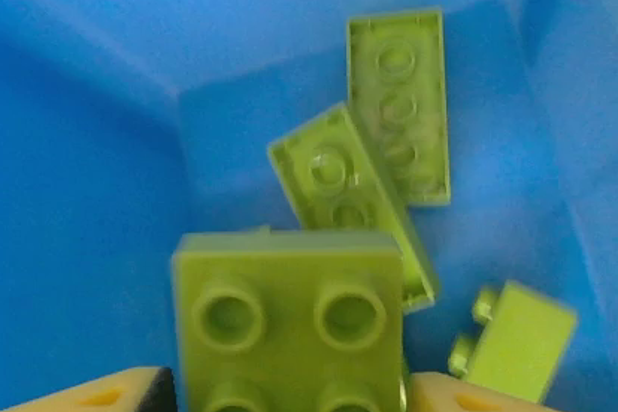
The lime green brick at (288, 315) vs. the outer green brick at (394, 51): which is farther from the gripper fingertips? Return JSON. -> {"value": "outer green brick"}
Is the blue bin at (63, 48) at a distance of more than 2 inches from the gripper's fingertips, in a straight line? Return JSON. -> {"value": true}
